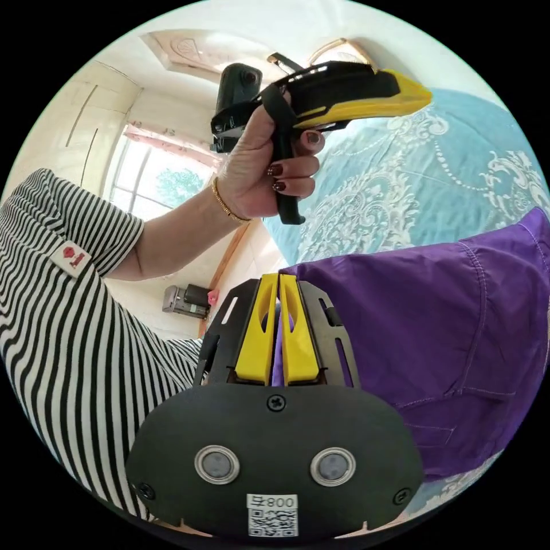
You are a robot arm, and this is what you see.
camera depth of the point at 251,392:
4.7 cm
range the point at 251,392 to the point at 248,410:
0.7 cm
the point at 256,411 depth estimate:
4.2 cm
distance from camera to the point at 246,408:
4.3 cm
